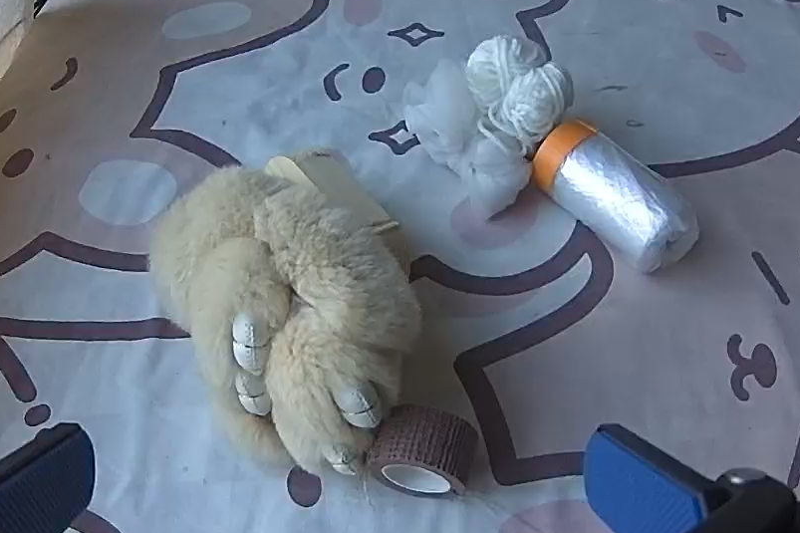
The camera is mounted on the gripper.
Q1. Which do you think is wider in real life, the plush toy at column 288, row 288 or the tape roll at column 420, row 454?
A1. the plush toy

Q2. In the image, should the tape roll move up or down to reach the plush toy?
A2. up

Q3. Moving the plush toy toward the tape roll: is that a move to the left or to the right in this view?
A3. right

